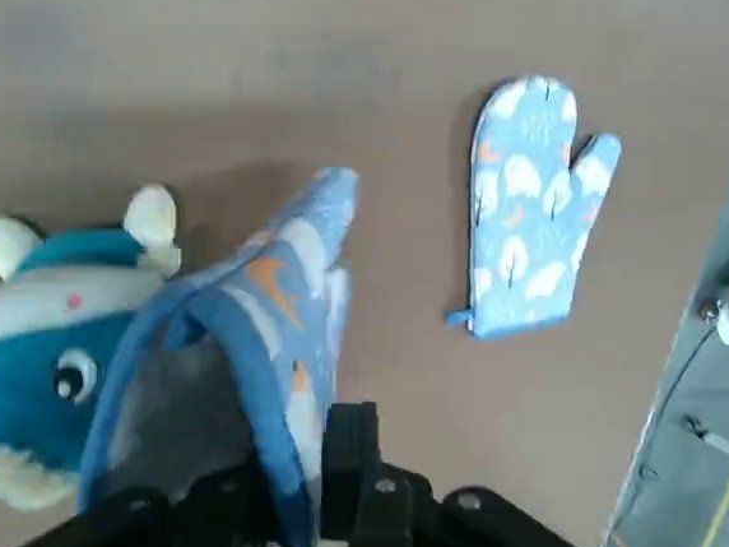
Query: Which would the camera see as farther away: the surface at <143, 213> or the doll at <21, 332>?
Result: the surface at <143, 213>
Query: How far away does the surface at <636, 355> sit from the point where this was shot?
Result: 65.9 cm
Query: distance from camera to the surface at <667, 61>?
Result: 49.4 cm
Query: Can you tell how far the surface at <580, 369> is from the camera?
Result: 63.3 cm
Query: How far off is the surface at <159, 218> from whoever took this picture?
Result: 35.6 cm
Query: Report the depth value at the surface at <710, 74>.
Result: 51.7 cm
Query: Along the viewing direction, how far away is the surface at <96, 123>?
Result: 34.6 cm
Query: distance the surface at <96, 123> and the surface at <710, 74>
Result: 58.7 cm
